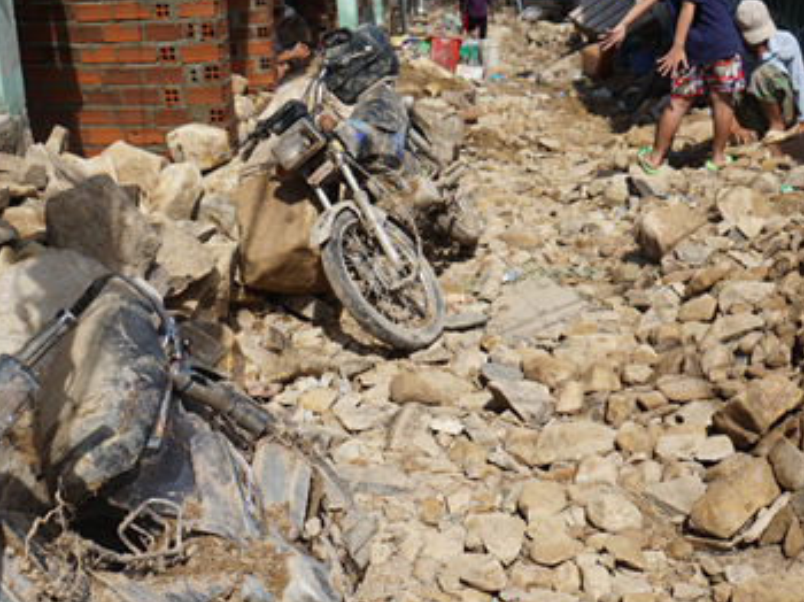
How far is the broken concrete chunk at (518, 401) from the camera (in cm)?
410.9
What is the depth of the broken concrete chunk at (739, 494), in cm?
327.9
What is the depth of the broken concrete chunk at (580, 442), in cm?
381.8
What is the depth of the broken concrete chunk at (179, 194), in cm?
511.7
